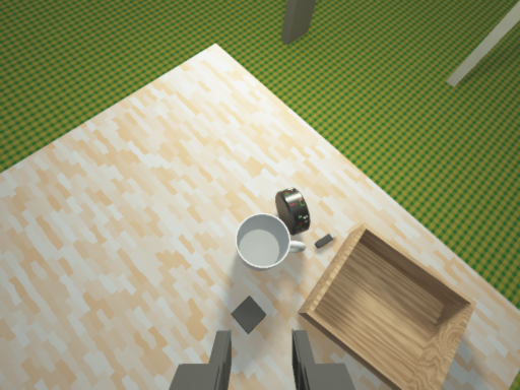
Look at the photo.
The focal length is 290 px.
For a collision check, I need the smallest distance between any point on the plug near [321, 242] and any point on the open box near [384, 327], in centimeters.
1.9
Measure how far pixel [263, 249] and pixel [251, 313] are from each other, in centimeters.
11.8
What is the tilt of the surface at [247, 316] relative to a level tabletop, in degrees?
0
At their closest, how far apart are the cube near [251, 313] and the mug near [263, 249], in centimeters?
4.2
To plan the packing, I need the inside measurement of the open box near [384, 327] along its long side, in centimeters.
20.0
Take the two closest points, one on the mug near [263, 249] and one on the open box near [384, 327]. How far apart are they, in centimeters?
5.5
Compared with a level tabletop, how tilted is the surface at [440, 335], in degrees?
90
